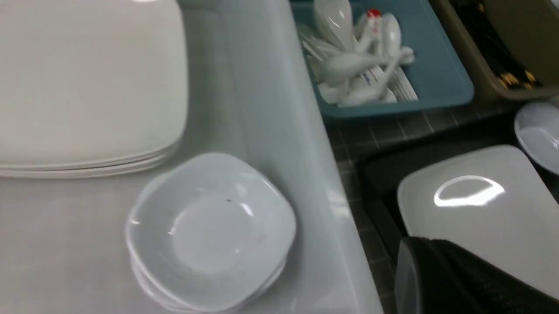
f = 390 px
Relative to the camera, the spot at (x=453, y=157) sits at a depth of 0.547 metres.
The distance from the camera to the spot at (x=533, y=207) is 0.537 metres.
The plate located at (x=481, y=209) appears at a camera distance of 0.516 metres.
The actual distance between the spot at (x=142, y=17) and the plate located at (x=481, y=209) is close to 0.488 metres.
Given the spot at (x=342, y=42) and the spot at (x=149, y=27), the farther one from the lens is the spot at (x=342, y=42).
